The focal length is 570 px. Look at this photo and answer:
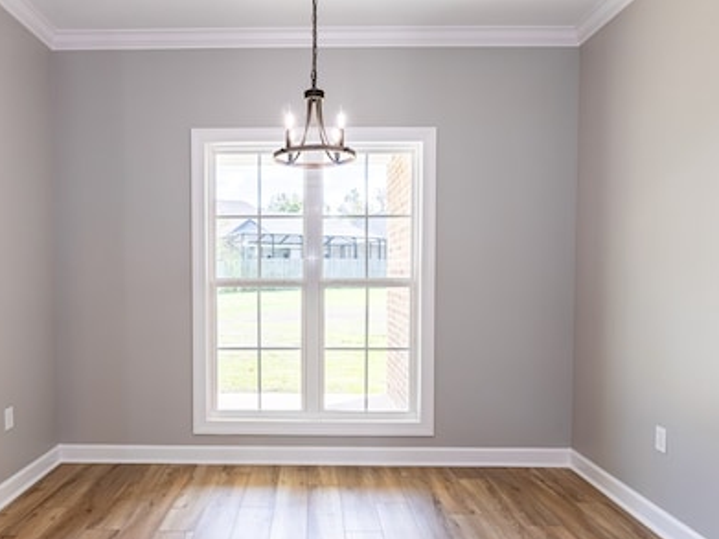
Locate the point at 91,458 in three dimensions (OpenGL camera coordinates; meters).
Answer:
(-1.86, -1.31, -3.70)

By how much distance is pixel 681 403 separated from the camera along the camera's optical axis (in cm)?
290

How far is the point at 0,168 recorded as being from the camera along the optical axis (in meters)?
3.07

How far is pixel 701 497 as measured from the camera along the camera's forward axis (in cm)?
273

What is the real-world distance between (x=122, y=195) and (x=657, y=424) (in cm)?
346

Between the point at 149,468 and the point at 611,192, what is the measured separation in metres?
3.40

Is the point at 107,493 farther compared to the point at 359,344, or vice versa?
the point at 359,344

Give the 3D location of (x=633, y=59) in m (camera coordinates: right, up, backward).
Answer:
(1.49, 1.15, -3.43)

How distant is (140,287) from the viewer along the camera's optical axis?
3774 millimetres

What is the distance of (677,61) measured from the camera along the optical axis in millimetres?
3035

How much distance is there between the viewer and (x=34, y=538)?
103 inches

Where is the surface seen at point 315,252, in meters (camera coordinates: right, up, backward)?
(-0.33, 0.11, -4.00)

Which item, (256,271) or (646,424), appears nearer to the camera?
(646,424)

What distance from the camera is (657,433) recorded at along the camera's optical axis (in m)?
3.08

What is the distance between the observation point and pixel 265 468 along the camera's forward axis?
3753mm

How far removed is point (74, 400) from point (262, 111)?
7.74 ft

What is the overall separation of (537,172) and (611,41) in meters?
0.84

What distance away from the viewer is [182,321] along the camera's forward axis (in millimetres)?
3799

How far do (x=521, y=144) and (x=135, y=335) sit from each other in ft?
9.57

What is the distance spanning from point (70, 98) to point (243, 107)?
1173 millimetres

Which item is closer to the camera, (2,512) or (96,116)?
(2,512)
